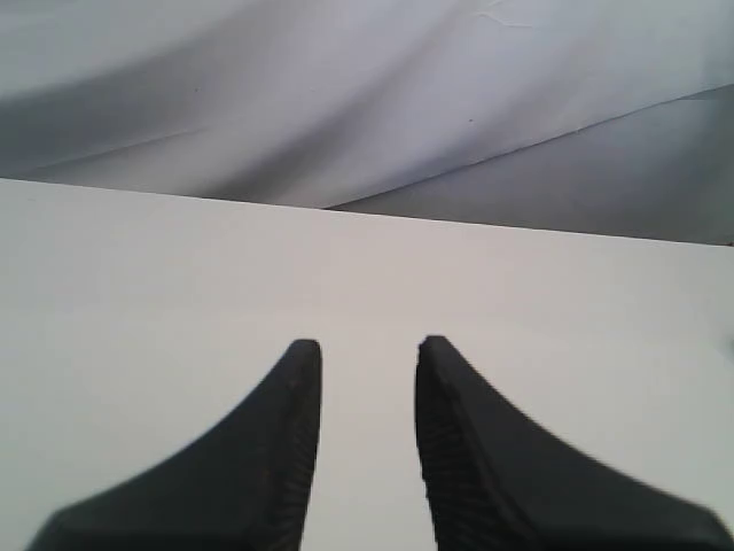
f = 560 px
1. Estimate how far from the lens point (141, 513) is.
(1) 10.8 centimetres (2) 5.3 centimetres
2
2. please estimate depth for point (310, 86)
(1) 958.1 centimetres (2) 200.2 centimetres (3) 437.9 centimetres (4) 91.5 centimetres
4
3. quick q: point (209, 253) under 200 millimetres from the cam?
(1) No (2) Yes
1
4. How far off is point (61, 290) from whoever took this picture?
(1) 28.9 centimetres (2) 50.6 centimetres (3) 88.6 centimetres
2
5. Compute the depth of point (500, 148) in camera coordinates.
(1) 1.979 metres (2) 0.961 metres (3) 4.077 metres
2
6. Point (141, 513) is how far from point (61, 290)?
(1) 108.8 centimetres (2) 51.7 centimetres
2
